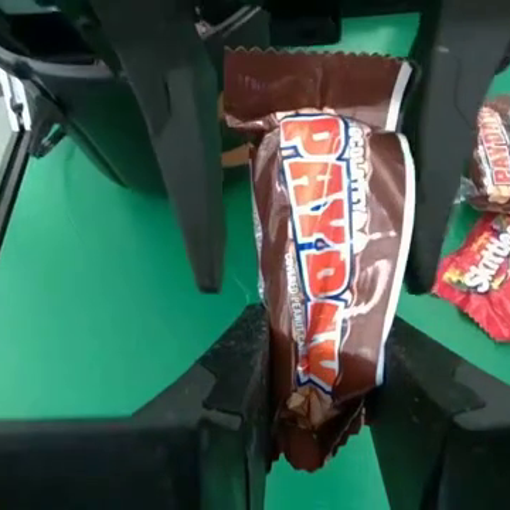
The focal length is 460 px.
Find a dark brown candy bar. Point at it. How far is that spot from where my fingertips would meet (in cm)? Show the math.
Where the fingertips would meet: at (309, 331), depth ~ 10.9 cm
Dark brown candy bar: at (313, 101), depth ~ 9.8 cm
Forward = object depth - fingertip depth = 9.8 - 10.9 = -1.1 cm
Right of the fingertips ~ 0.0 cm
Down from the fingertips ~ -5.1 cm
Straight-line distance = sqrt(forward**2 + right**2 + down**2) = sqrt((-1.1)**2 + 0.0**2 + (-5.1)**2) = 5.2 cm
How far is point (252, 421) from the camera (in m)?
0.07
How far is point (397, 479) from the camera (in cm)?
8.0
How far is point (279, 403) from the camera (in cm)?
8.8
